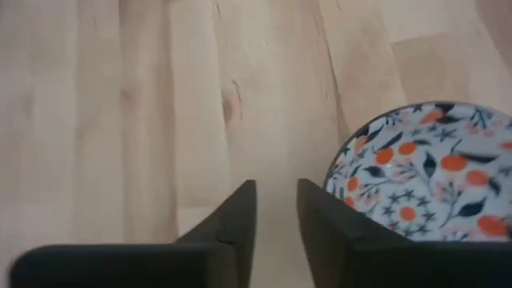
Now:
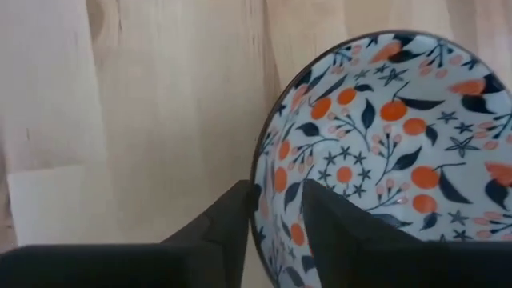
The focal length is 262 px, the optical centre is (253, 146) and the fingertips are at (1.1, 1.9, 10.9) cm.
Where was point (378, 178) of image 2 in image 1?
[442, 222]
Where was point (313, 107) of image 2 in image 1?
[377, 154]
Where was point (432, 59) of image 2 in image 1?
[475, 122]
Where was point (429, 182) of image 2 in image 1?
[496, 231]
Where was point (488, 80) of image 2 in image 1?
out of view
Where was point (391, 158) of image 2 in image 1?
[456, 205]
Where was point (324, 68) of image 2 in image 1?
[379, 126]
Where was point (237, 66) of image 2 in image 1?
[318, 130]
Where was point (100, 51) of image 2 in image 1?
[230, 130]
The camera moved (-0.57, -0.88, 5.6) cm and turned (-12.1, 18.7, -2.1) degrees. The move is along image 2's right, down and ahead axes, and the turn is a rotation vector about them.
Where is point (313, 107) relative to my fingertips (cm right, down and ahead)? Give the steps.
Match in image 1: (377, 154)
Lens distortion: small, but the parallax is too slight for a reliable depth
Depth: about 12.3 cm
Right of the camera = (x - centre x) * depth / focal length = (313 - 253) * 12.3 / 262 = 2.8 cm
Down from the camera = (y - centre y) * depth / focal length = (107 - 146) * 12.3 / 262 = -1.8 cm
From the fingertips = (right, down, depth) - fingertips = (2.8, -1.8, 12.3) - (1.1, 1.9, 10.9) = (1.7, -3.7, 1.4) cm
Would the fingertips close on that exact spot? no
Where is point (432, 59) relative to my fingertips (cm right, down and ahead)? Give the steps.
Match in image 1: (475, 122)
Lens distortion: small
With the camera's turn undone = (475, 122) rotated by (12.1, -18.7, 2.1) degrees = (363, 79)
Shift in x = 363 - 432 = -69 px
Pixels from centre = 363 - 253 = 110 px
Depth = (focal length * move right - pixels from centre * move ahead) / shift = (262 * (-0.57) - 110 * 5.6) / (-69) = (-149.34 - 616) / (-69) = -765.34 / (-69) = 11.1 cm
Right of the camera = (x - centre x) * depth / focal length = (432 - 253) * 11.1 / 262 = 7.6 cm
Down from the camera = (y - centre y) * depth / focal length = (59 - 146) * 11.1 / 262 = -3.7 cm
From the fingertips = (right, down, depth) - fingertips = (7.6, -3.7, 11.1) - (1.1, 1.9, 10.9) = (6.5, -5.6, 0.2) cm
Would the fingertips close on that exact spot? no
